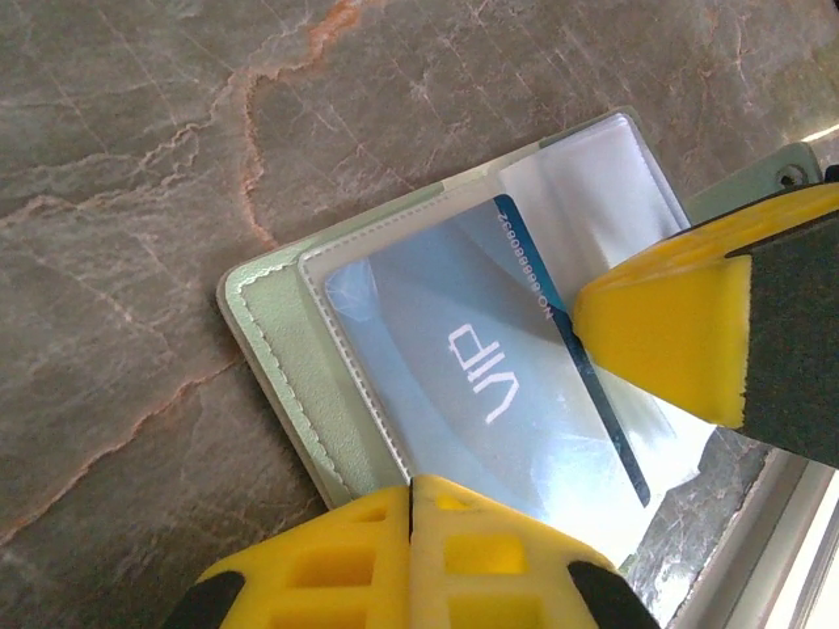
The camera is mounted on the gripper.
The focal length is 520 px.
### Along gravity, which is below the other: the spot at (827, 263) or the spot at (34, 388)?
The spot at (34, 388)

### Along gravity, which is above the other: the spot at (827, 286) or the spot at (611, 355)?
The spot at (827, 286)

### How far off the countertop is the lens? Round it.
9 cm

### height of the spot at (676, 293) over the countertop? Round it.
4 cm

